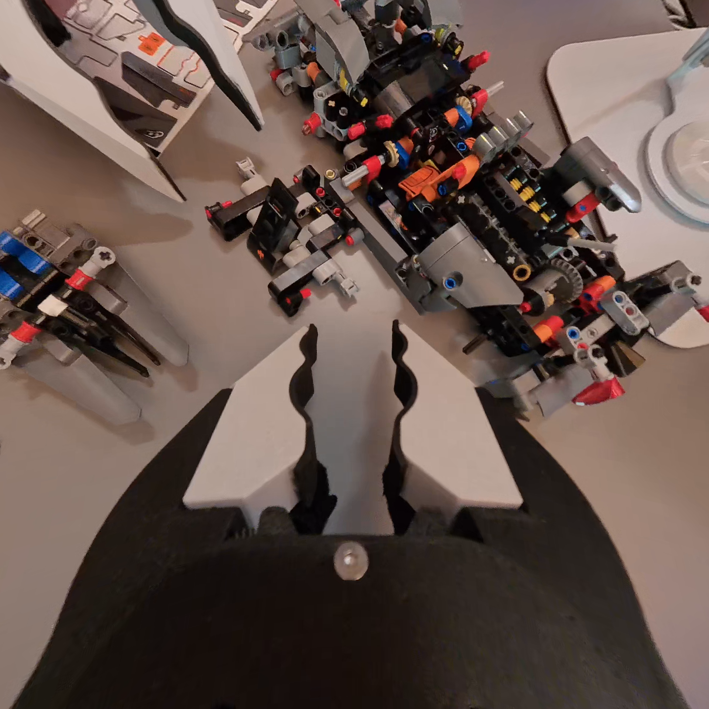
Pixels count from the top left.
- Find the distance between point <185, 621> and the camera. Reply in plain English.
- That's 4.3 cm.
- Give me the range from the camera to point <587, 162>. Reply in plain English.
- Around 14.8 cm.
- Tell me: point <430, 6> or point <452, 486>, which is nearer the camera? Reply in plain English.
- Point <452, 486> is closer to the camera.
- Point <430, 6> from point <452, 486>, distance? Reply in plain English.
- I'd say 22.0 cm.
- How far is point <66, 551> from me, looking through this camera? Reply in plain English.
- About 14.4 cm from the camera.
